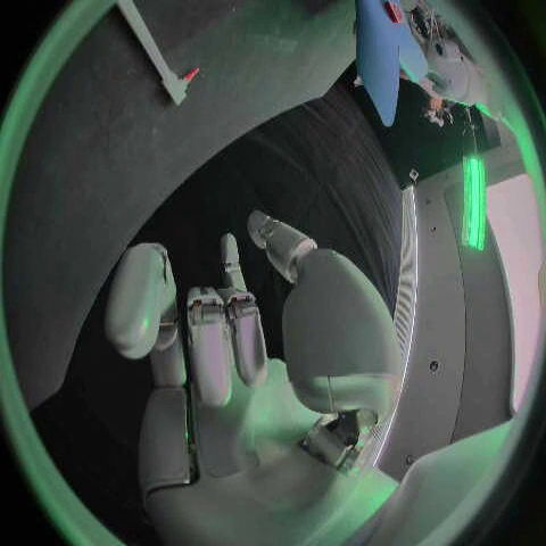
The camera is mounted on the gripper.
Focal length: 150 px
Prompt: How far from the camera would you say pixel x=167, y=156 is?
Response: 171mm

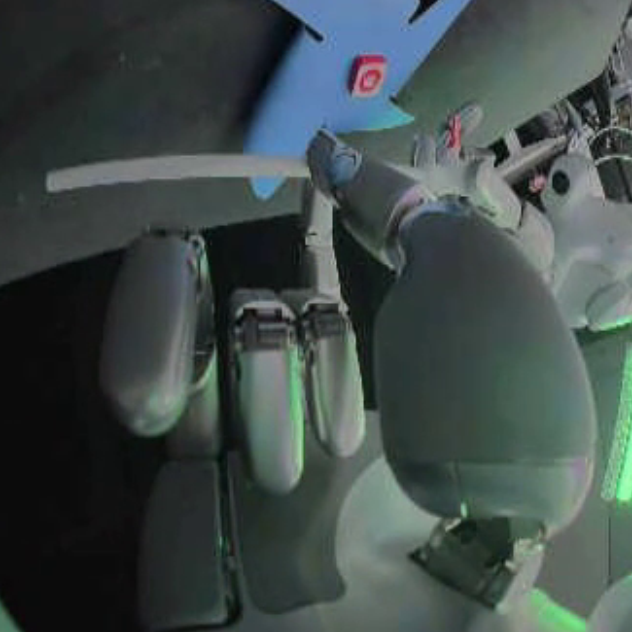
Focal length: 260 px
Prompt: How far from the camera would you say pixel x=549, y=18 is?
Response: 130mm

